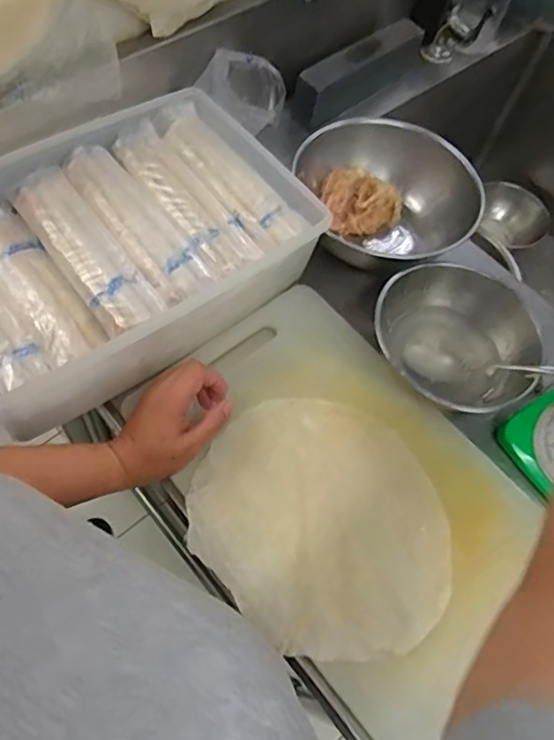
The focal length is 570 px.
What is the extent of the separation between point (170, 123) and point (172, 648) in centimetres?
58.3

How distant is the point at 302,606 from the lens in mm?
500

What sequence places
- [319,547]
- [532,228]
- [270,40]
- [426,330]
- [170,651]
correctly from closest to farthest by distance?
[170,651]
[319,547]
[426,330]
[270,40]
[532,228]

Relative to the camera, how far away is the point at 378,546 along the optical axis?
0.531 meters

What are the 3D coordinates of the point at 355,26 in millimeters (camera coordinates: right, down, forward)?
(111, -494, 808)

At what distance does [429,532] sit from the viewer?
0.538m

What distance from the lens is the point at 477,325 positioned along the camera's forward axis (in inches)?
24.43

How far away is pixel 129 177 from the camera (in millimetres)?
611

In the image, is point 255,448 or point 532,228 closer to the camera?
point 255,448

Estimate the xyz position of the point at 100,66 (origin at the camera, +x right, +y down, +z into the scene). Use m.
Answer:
(-0.184, -0.314, 0.567)

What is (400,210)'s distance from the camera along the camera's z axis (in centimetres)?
73.6

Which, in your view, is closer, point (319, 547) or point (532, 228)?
point (319, 547)

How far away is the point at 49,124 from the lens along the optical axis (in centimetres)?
57.0

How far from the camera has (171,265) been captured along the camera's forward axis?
1.821 feet

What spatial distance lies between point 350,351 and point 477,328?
137 mm

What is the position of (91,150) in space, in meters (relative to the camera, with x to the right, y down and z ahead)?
(-0.208, -0.246, 0.616)

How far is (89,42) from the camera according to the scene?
1.794ft

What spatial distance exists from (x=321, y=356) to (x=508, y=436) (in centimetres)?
20.3

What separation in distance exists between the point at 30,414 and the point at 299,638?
295 millimetres

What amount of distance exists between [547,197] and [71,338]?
1.102 m

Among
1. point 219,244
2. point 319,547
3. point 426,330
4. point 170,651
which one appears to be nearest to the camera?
point 170,651

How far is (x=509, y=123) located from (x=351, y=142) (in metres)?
0.662

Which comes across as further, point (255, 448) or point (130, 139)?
point (130, 139)
